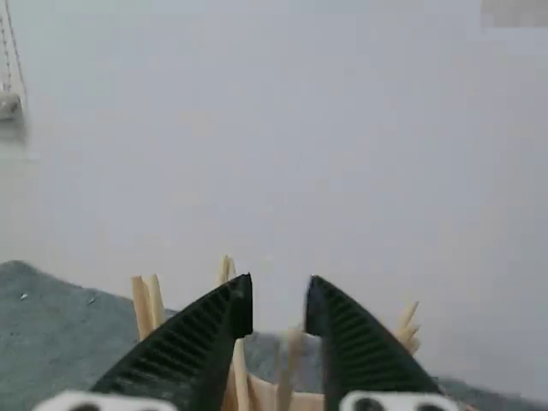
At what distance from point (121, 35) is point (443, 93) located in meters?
0.325

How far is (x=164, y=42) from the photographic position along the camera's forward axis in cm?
38.9

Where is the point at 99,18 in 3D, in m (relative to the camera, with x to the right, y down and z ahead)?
(-0.193, -0.198, 0.409)

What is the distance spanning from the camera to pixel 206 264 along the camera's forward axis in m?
0.447

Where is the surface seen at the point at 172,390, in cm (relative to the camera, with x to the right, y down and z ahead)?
(-2.2, 3.6, 7.6)

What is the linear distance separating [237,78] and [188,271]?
0.230 metres

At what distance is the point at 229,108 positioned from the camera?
15.01 inches

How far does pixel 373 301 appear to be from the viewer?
1.245 feet

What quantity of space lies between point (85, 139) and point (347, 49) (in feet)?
1.059

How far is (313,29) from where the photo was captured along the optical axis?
13.17 inches

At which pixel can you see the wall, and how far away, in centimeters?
[342,129], 34.7 centimeters

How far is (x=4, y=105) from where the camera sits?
0.485 meters

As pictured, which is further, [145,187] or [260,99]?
[145,187]

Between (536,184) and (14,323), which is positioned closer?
(536,184)

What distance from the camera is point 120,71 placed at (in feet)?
1.369

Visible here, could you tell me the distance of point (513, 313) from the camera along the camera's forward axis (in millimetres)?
333

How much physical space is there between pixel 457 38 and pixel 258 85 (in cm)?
17.2

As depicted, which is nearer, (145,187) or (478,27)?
(478,27)
